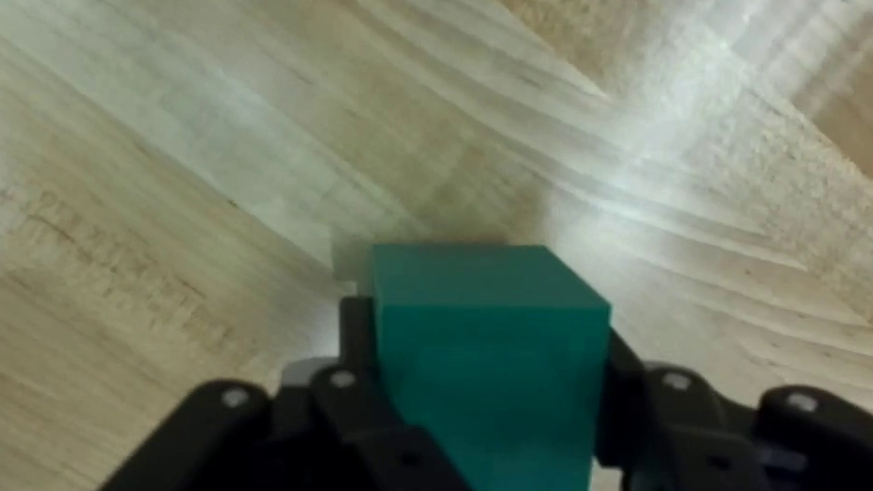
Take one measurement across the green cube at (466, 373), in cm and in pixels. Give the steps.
True span ≈ 4.5 cm
Opposite edges: (380, 373), (603, 373)
Span in the image = 603 − 380 = 223 px
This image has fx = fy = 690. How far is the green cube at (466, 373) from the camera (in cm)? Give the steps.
Depth = focal length × true span ÷ span in the image = 690 × 4.5 ÷ 223 = 13.9 cm
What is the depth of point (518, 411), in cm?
13.4
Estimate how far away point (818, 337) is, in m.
0.192
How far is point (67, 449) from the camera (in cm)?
20.6
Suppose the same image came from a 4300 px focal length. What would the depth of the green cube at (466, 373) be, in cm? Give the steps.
Depth = focal length × true span ÷ span in the image = 4300 × 4.5 ÷ 223 = 86.8 cm
